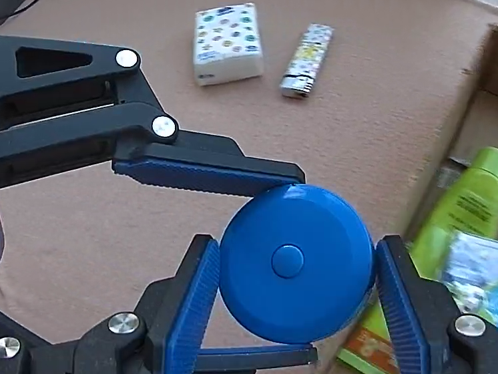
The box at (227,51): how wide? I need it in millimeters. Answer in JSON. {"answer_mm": 53}
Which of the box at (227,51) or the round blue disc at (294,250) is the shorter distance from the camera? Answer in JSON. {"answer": "round blue disc"}
